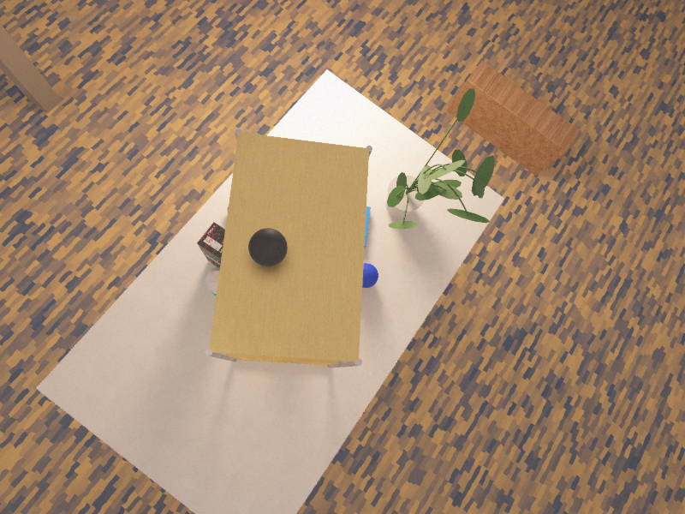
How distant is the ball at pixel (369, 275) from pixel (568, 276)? Around 1.43m, point to point.
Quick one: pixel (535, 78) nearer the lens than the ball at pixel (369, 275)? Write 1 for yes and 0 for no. 0
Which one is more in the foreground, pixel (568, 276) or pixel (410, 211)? The nearer one is pixel (410, 211).
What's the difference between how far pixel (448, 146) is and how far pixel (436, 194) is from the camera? Roughly 1.11m.
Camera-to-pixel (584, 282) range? Close to 2.25m.
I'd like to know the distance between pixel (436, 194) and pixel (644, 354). Straight line: 1.69m.
